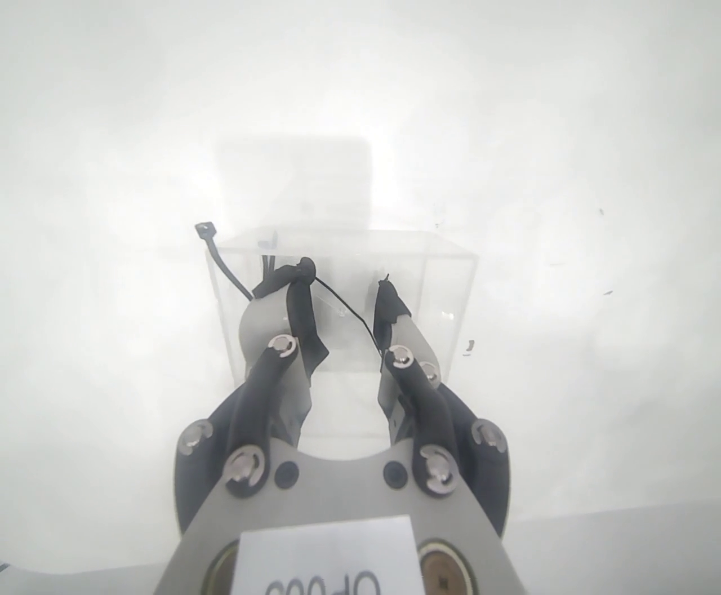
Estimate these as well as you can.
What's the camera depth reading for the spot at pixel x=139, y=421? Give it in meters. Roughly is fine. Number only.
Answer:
0.18
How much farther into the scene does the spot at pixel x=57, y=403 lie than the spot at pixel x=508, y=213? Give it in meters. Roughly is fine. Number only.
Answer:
0.05
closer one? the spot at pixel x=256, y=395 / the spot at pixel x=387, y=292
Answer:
spot at pixel x=256, y=395
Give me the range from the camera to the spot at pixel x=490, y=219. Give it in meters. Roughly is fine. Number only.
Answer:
0.12
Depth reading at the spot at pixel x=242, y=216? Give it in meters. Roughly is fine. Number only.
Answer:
0.12
